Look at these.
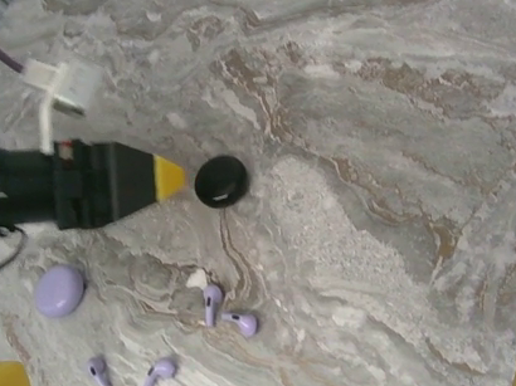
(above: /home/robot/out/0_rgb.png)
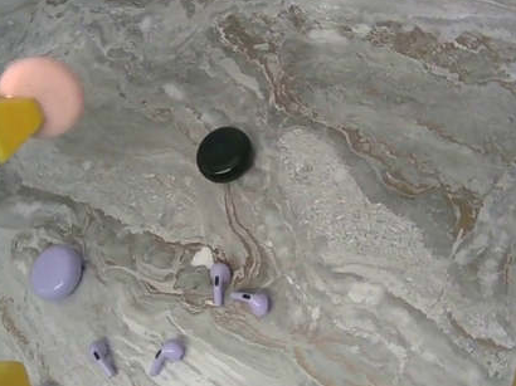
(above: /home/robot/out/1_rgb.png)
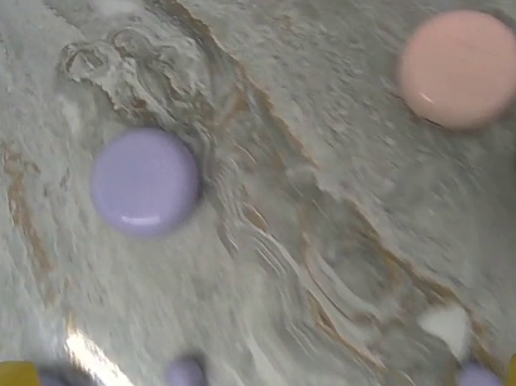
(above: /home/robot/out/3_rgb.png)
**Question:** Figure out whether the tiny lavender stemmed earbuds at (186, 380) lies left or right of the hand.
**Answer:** Left

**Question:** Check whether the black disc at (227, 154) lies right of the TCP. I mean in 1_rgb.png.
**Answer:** No

